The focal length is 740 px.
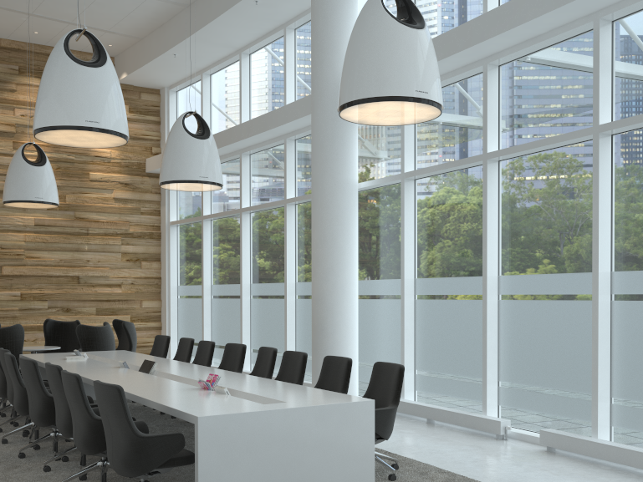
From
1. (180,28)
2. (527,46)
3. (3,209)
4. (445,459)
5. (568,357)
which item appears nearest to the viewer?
(445,459)

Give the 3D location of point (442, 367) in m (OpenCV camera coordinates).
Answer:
(1.54, 1.60, 9.29)

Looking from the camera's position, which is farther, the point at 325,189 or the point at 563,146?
the point at 325,189

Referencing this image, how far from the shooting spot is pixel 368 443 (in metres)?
5.75

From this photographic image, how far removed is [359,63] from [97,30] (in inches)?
404

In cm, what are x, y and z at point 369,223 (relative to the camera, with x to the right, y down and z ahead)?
(70, -25, 1085)

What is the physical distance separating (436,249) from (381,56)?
4029 mm

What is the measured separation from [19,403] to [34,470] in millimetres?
1331

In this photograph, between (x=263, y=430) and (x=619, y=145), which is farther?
(x=619, y=145)

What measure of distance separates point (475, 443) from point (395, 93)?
3.88m

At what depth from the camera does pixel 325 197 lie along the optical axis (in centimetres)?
1027

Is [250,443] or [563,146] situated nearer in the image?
[250,443]

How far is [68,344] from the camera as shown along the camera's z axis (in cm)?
1392

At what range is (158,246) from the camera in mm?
16563

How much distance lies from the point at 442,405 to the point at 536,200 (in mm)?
2903

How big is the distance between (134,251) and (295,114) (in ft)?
20.7

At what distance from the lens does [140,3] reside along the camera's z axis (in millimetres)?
13489

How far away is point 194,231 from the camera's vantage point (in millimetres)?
15850

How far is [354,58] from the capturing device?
608cm

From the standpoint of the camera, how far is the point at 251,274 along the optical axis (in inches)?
546

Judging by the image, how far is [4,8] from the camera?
45.1 feet

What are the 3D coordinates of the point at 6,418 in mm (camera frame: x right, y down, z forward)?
(-4001, 2260, 9328)

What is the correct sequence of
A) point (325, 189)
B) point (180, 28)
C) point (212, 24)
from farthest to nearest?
point (180, 28) → point (212, 24) → point (325, 189)
